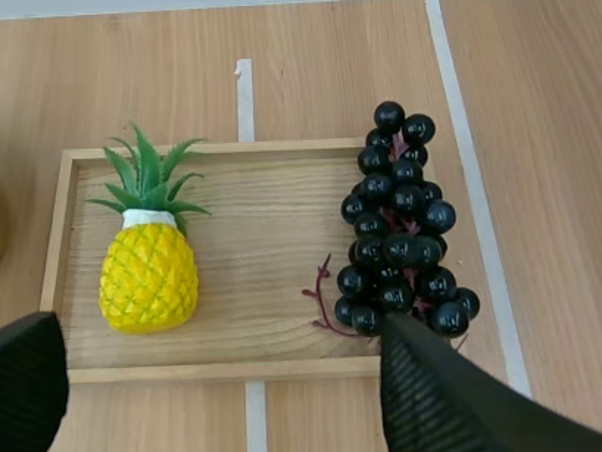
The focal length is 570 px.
The camera sees the shallow rectangular wooden tray at (253, 251) at a depth of 38.7 centimetres.
Between the small yellow plastic pineapple at (149, 279) and the spot at (37, 196), the one that comes first in depth is the small yellow plastic pineapple at (149, 279).
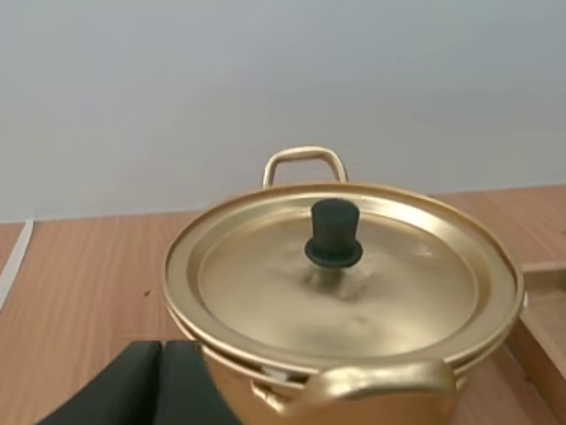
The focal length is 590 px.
The camera sees the black knob at (333, 232) at a depth of 27.8 centimetres.
Between the spot at (425, 223) and the spot at (98, 143), the one that comes first in depth is the spot at (425, 223).
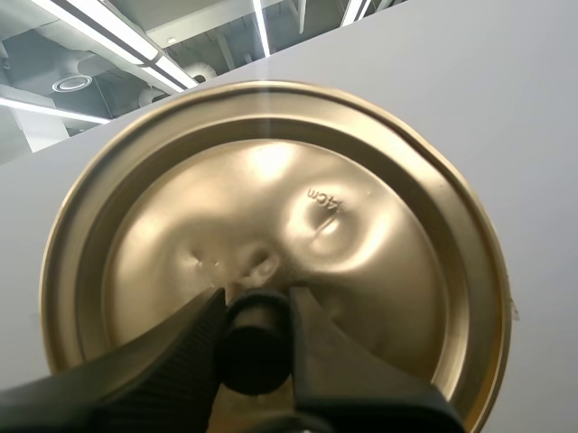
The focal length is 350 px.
The camera sees the gold lid at (343, 234) at a depth of 15.2 centimetres.
Between the spot at (43, 104) and the spot at (527, 170), the one that comes first in depth is the spot at (527, 170).
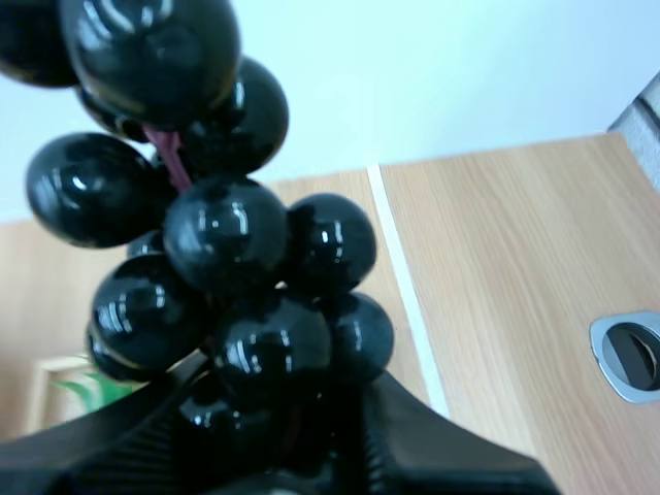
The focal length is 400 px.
The camera sees the spot at (599, 378) at a depth of 31.3 centimetres.
